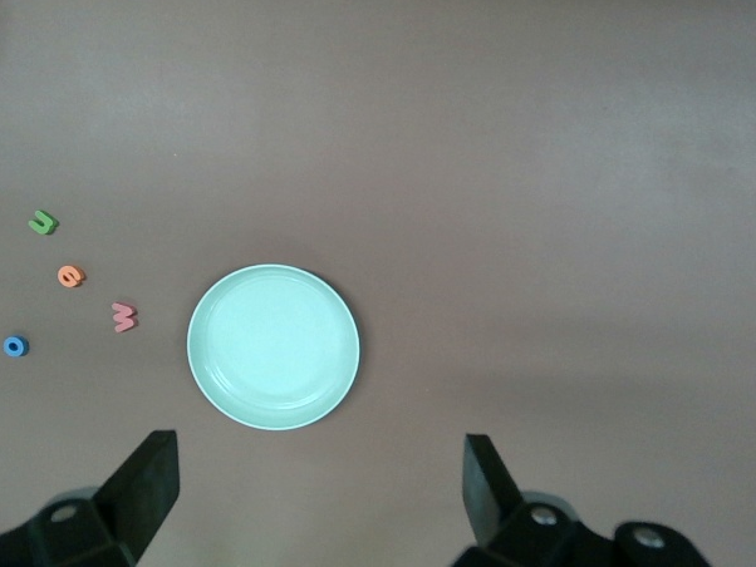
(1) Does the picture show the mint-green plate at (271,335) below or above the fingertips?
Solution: above
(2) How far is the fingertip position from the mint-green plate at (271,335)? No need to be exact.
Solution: 424 mm
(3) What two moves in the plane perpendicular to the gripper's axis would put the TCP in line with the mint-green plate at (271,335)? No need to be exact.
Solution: left by 87 mm; down by 68 mm
